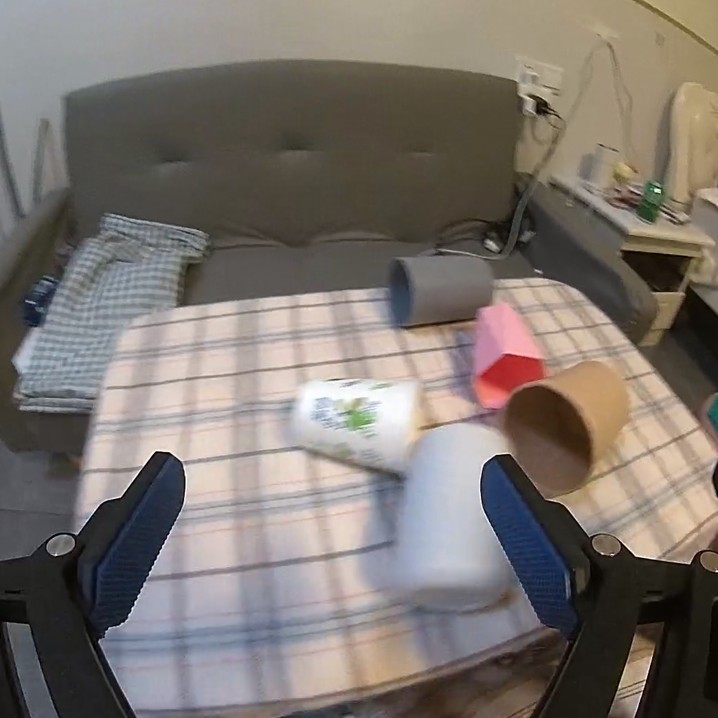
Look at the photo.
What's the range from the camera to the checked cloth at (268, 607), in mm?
about 218 mm
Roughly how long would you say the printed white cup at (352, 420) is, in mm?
about 85 mm
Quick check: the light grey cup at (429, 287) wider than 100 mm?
nope
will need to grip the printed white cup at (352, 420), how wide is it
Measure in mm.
about 57 mm
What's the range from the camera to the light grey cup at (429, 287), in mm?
about 398 mm
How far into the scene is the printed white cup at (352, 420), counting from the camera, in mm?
about 272 mm
